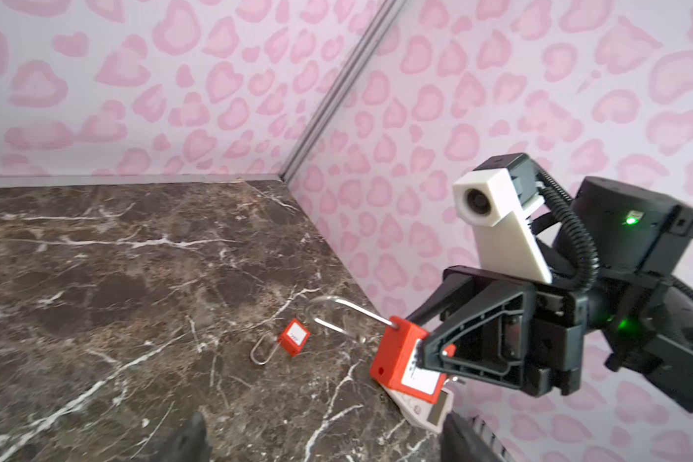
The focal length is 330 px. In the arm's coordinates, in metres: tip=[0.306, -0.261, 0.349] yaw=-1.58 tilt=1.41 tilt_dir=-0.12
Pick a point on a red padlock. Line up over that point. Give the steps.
Red padlock: at (406, 369)
Going straight down, the gripper lands: below the picture
Offset right in the picture ≈ 0.088 m
Offset up in the picture ≈ 0.070 m
Picture right, in the arm's axes = (cos(yaw), sin(yaw)) = (cos(-1.58), sin(-1.58)) = (-0.009, -1.000)
Picture up, in the arm's axes = (-sin(yaw), cos(yaw)) = (1.000, -0.009)
Move = offset right × picture right + offset up × picture up = 0.088 × (-0.009, -1.000) + 0.070 × (1.000, -0.009) = (0.069, -0.089) m
Target = tip + move = (0.306, -0.261) + (0.069, -0.089) = (0.375, -0.350) m
Length of the move = √(0.069² + (-0.089)²) = 0.113 m
Lined up before the move (within 0.02 m)? 0.113 ≥ 0.02, so no
